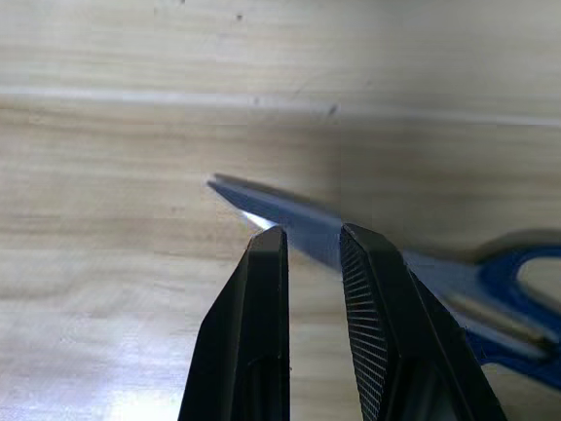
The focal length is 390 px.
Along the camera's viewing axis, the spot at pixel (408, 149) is 15.7 centimetres out.
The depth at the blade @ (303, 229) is 15.2 centimetres.
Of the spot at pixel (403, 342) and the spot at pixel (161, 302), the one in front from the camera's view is the spot at pixel (403, 342).
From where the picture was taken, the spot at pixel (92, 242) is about 14.8 centimetres away.
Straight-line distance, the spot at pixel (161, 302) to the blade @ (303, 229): 6.2 centimetres.
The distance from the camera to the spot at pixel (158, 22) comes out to 15.6 centimetres.
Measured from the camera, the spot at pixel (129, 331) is 14.7 centimetres away.
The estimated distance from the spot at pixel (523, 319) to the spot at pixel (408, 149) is 8.2 centimetres.
